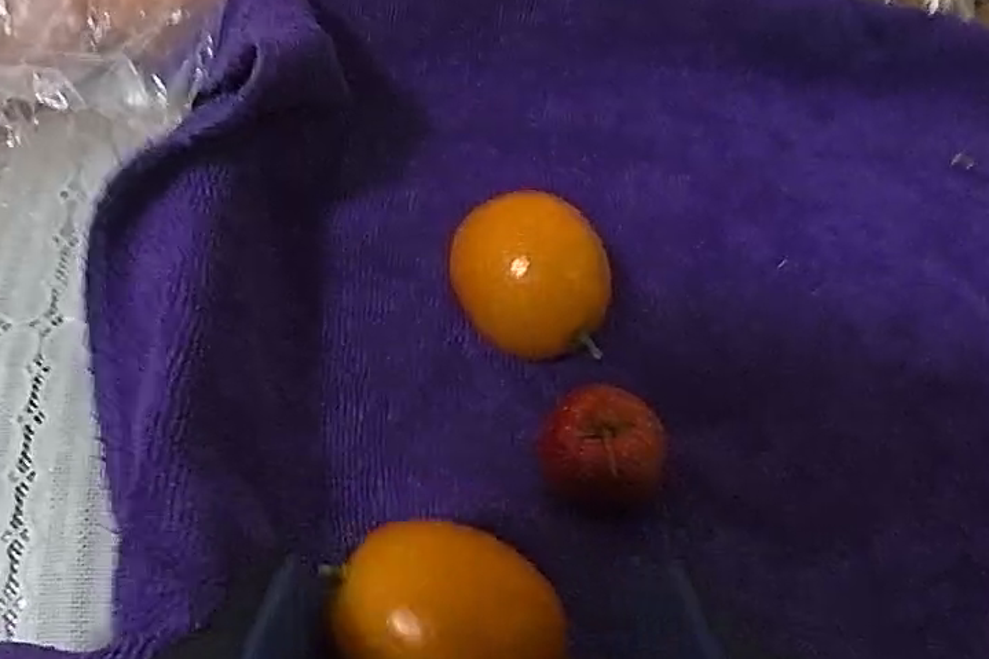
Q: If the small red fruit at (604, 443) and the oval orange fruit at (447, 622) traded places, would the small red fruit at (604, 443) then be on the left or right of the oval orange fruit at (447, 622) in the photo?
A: Left
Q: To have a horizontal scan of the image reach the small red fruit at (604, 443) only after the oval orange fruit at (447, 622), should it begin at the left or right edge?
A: Left
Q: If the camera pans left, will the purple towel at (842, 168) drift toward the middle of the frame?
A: No
